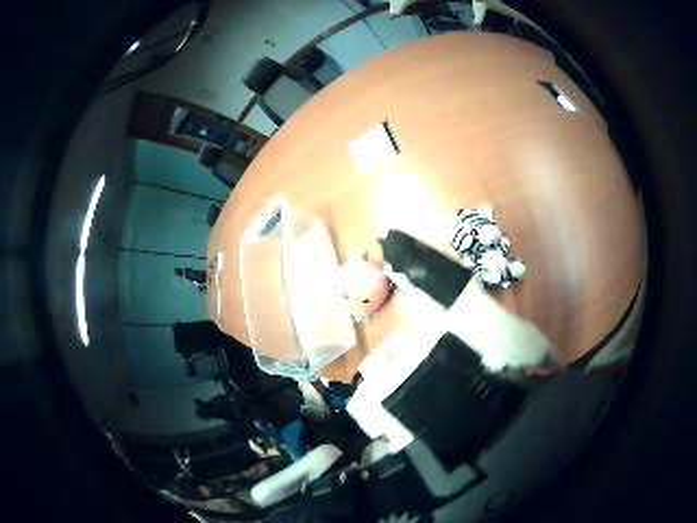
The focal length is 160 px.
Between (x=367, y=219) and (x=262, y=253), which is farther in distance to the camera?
(x=262, y=253)

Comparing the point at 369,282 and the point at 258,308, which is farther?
the point at 258,308

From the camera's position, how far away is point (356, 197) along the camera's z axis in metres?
0.468

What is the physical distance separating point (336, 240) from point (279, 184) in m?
0.510

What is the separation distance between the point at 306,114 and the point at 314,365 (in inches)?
43.75

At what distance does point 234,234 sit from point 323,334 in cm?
120.1

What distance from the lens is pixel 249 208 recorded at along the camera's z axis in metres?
0.982

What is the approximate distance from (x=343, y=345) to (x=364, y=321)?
85 mm

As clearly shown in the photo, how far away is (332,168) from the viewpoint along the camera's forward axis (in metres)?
0.542

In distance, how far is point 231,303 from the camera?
1065 millimetres

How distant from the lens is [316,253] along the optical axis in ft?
1.370

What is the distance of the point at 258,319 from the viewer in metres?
0.477

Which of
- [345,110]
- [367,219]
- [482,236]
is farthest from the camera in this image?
[345,110]

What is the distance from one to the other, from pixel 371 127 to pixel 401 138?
0.136m

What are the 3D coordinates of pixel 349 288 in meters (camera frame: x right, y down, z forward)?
(0.008, 0.065, 0.331)

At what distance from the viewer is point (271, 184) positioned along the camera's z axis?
2.685 feet

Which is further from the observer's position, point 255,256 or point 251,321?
point 255,256

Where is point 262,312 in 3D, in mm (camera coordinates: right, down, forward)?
(-279, 188, 498)

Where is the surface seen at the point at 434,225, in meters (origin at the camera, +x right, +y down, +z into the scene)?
(0.198, -0.069, 0.336)

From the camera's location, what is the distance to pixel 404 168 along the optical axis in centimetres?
38.7

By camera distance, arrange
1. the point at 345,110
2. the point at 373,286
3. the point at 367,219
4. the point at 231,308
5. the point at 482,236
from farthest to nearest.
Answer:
the point at 231,308 → the point at 345,110 → the point at 367,219 → the point at 373,286 → the point at 482,236

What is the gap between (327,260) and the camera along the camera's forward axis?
44.6 cm

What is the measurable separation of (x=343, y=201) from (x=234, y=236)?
1070 millimetres
